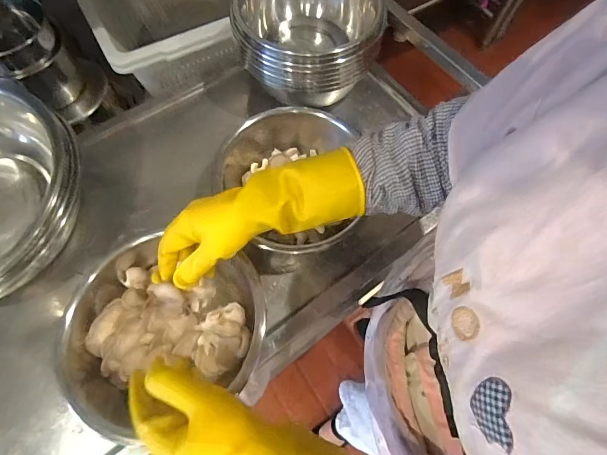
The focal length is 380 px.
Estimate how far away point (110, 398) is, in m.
0.455
